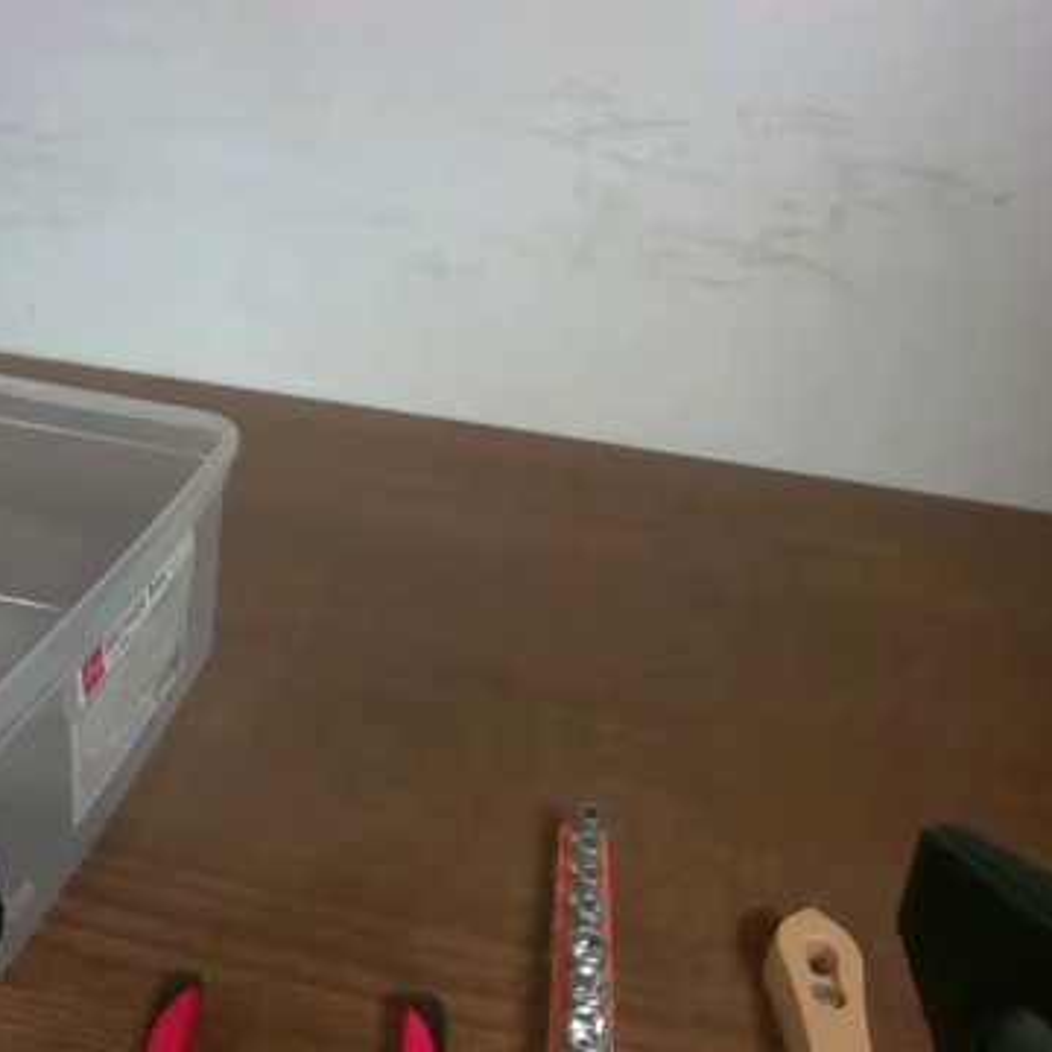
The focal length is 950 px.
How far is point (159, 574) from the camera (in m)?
0.283
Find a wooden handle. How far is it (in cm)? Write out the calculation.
Location: (816, 962)
Edges: (767, 986), (863, 978)
Size in the image = sqrt((863 - 767)^2 + (986 - 978)^2) = 96 px
Actual size: about 2.7 cm
Depth = focal length * actual size / size in the image = 950 * 2.7 / 96 = 26.7 cm
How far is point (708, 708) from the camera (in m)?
0.399
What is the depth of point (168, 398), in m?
0.613
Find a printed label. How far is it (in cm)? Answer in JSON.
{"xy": [127, 673], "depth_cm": 27.9}
